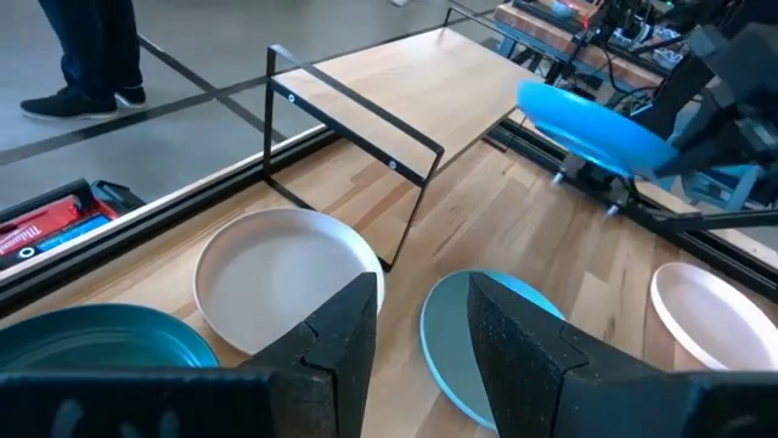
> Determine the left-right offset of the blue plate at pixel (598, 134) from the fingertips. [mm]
right by 183 mm
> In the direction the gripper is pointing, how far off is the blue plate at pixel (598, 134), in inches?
approximately 10.9 in
